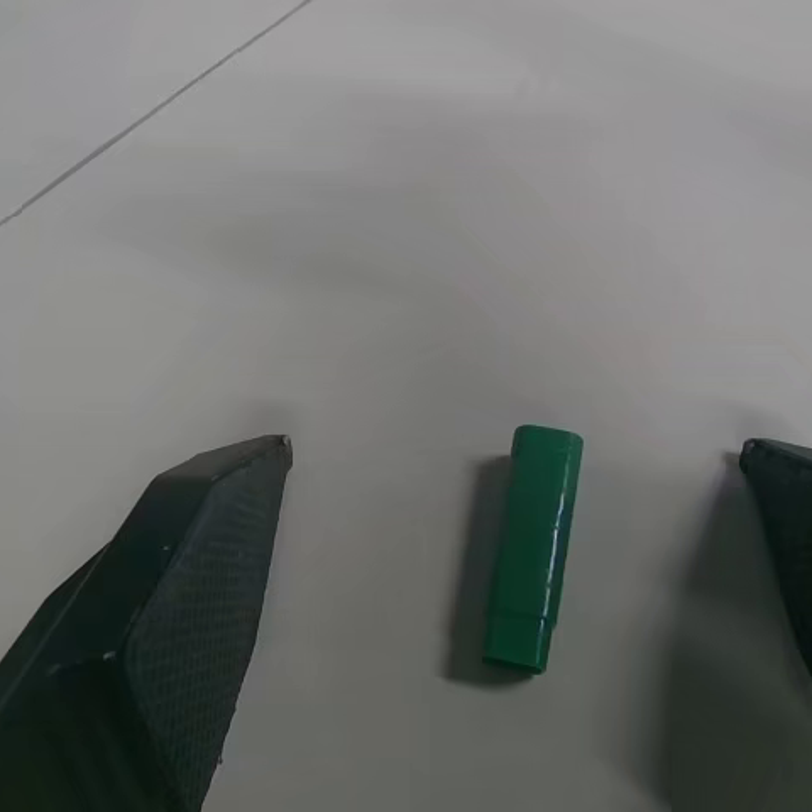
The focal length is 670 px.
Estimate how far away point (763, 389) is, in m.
0.107
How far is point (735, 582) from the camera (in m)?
0.092
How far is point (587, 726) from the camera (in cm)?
8.3
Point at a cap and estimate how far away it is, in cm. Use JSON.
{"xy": [535, 543], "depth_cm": 8.7}
